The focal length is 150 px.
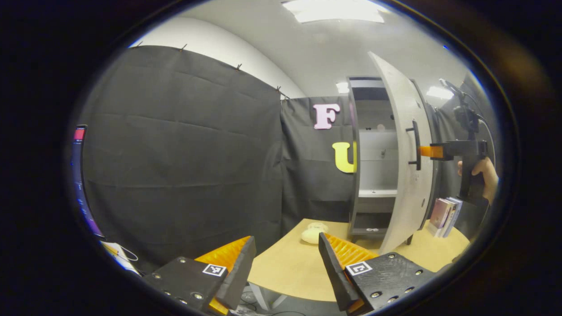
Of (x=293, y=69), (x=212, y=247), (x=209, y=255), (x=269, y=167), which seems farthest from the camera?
(x=293, y=69)

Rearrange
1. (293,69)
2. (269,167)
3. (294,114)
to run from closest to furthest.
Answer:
(269,167) → (294,114) → (293,69)

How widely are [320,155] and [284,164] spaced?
1.152 ft

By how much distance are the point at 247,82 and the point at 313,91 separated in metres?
2.64

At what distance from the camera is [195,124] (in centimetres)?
75.2

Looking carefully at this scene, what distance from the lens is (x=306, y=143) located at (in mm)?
1372

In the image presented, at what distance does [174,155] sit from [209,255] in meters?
0.77

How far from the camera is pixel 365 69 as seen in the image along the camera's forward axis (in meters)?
1.89

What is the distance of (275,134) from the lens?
138.5cm

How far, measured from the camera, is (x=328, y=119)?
1.41 meters

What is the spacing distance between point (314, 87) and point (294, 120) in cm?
220.9

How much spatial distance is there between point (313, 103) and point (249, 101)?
0.76 m

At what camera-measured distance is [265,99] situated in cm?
132.9

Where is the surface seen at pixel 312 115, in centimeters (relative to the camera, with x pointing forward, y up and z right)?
(146.6, 52.4, 34.4)

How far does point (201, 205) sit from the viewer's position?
72.0cm

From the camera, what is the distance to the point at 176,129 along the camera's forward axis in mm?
650

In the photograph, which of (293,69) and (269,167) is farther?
(293,69)

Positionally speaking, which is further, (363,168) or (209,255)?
(363,168)

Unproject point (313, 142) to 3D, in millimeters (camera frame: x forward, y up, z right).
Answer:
(1358, 172, 318)

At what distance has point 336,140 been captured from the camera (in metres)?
1.30

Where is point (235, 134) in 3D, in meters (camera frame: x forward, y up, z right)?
(1.001, 0.193, -0.336)

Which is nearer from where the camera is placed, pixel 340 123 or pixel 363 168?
pixel 363 168

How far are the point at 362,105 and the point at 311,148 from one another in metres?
0.67
